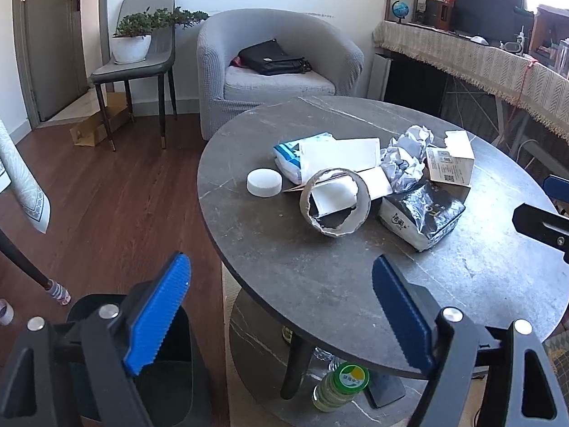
Q1. Seen from the camera, in which direction would pushing the green-capped bottle seen at (339, 380) sideways never bring it nearer to the potted plant: left or right?
A1. Right

Q2. If a pointer landed on the potted plant when it was meant for the green-capped bottle seen at (339, 380), which direction would correct it, left or right?
A2. Right

Q3. If the camera moved only as far as the potted plant is away, would it still fall short of the green-capped bottle seen at (339, 380)?
A3. No

